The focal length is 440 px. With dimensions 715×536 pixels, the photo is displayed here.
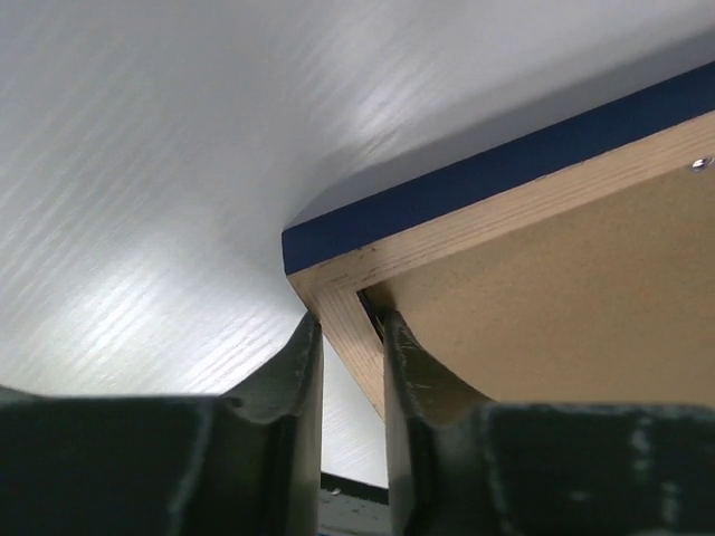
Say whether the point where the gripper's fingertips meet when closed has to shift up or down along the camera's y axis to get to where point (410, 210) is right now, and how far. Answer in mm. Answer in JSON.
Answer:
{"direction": "up", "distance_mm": 36}

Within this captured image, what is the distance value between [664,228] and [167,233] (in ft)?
0.565

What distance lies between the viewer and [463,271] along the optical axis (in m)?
0.157

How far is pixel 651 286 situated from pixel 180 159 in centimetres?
18.7

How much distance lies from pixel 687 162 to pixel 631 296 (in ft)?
0.253

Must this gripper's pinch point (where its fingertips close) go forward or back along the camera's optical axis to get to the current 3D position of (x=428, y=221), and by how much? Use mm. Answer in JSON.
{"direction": "back", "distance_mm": 29}

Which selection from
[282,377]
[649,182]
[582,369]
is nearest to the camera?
[282,377]

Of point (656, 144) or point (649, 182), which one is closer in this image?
point (656, 144)

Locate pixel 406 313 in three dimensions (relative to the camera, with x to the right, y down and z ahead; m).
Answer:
(0.018, 0.014, 0.165)

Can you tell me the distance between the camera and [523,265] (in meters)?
0.160

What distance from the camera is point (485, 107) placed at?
0.386 ft

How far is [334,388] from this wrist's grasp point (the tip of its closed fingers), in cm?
5.0

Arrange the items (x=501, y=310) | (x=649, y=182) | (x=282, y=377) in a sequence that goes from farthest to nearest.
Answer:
(x=501, y=310) → (x=649, y=182) → (x=282, y=377)

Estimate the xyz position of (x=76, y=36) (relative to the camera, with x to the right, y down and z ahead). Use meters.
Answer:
(-0.059, -0.051, 0.091)

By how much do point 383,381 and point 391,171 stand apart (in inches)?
2.90

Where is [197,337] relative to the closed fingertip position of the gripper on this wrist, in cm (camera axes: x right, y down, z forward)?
(-5.3, 0.3, 0.1)

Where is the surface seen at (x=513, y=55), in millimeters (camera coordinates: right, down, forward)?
(40, -56, 110)

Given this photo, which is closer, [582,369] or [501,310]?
[501,310]

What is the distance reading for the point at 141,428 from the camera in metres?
0.034

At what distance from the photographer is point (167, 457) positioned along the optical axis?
36mm

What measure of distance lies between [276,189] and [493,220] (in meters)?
0.062

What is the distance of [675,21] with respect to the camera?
111 millimetres

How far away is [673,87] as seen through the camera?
4.81 inches

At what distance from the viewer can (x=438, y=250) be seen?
5.08 inches

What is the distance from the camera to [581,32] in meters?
0.109

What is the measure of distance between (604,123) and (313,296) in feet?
0.322

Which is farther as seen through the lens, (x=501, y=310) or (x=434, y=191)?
(x=501, y=310)
